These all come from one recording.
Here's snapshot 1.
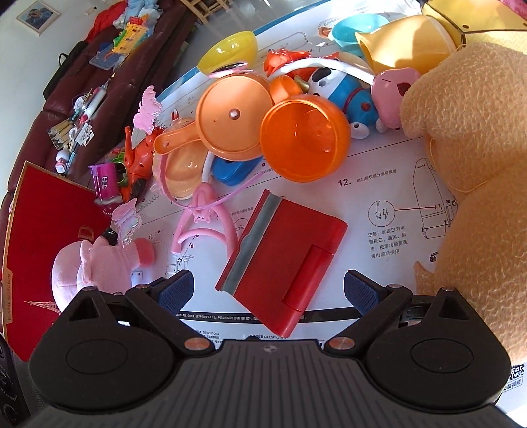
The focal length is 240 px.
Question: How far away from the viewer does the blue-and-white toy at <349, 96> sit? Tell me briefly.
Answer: 18.4 centimetres.

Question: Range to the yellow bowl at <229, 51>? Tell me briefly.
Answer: About 32.5 centimetres.

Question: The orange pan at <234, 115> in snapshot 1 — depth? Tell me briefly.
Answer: I'd say 21.5 centimetres.

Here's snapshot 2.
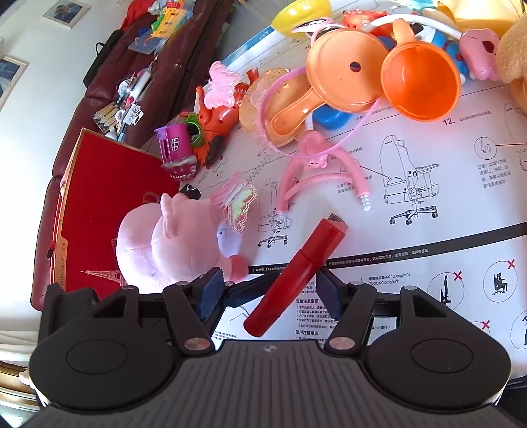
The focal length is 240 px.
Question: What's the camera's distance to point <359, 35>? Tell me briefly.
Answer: Looks like 17.5 centimetres.

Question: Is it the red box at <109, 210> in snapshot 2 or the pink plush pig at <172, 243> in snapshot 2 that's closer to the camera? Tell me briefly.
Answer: The pink plush pig, by the look of it.

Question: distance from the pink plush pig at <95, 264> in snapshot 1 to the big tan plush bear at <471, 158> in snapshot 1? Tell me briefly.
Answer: Approximately 34.4 centimetres.

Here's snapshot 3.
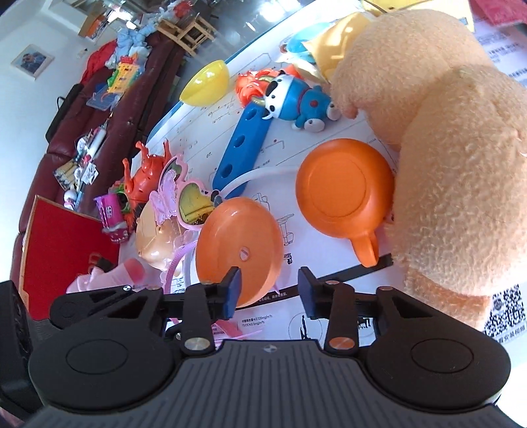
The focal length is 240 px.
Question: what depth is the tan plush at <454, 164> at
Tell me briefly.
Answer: The depth is 7.7 centimetres.

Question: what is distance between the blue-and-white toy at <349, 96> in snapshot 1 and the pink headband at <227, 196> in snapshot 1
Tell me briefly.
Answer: Around 15.3 centimetres.

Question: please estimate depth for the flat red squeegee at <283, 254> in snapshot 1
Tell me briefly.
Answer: I'd estimate 19.4 centimetres.

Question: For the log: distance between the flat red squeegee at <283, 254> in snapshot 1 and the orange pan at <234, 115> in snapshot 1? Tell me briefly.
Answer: I get 13.2 centimetres.

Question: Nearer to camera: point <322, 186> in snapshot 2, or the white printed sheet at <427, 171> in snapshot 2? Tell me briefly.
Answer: The white printed sheet at <427, 171> in snapshot 2 is nearer.

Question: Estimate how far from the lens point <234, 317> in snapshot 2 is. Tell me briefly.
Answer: 27.9 centimetres or so.

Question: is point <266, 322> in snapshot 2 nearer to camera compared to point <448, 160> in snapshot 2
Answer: Yep.

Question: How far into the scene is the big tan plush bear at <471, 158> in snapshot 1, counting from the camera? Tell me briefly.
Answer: 9.3 centimetres, roughly.

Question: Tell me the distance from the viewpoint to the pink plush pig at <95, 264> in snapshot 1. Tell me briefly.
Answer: I'd estimate 22.8 centimetres.

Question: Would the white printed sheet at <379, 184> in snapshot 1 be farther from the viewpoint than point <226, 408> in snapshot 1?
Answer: Yep.

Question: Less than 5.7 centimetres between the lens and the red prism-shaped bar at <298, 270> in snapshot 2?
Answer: Nope.

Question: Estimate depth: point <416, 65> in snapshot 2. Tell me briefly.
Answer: 14.6 centimetres from the camera.

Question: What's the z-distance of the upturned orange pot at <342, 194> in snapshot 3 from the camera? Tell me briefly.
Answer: Approximately 14.3 centimetres.

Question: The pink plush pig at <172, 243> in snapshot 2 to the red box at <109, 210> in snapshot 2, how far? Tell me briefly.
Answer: 22.3 centimetres or so.

